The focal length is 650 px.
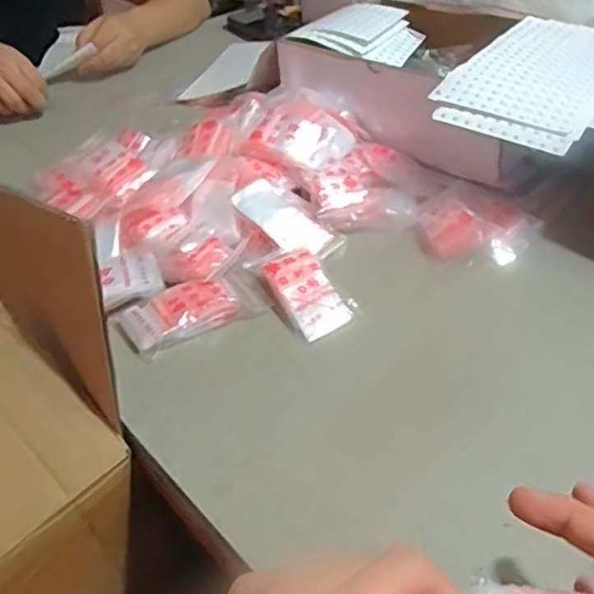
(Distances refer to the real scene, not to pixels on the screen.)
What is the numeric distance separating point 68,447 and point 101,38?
652mm

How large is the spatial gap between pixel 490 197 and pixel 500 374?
0.21m

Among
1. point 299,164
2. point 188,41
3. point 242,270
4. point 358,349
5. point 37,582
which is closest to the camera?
point 37,582

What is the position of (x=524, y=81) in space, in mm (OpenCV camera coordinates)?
(210, -199, 582)

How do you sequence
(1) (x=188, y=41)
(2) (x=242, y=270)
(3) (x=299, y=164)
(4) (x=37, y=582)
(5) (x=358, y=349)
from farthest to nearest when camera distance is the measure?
(1) (x=188, y=41)
(3) (x=299, y=164)
(2) (x=242, y=270)
(5) (x=358, y=349)
(4) (x=37, y=582)

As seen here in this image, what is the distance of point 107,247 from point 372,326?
24.8 centimetres

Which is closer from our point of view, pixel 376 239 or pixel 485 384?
pixel 485 384

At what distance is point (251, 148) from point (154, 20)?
1.458ft

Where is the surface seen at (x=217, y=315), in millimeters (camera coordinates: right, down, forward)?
(-63, 15, 529)

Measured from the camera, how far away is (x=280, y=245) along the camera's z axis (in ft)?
1.90

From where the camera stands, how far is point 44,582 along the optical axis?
0.44m

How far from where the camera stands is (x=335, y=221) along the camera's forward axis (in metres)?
0.62

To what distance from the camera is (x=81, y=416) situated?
45.7cm

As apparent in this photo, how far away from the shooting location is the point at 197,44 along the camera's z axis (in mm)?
1041

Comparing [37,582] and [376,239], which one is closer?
[37,582]

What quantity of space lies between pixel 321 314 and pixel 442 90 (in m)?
0.25

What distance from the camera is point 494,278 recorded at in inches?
21.49

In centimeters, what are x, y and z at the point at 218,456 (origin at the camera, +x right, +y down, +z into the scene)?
(-5.1, 10.5, 43.8)

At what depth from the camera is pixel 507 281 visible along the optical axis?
21.37 inches

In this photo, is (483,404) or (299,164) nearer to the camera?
(483,404)

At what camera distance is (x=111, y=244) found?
58.6 centimetres

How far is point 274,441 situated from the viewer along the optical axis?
0.45 meters

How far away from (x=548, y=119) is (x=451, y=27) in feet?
1.03
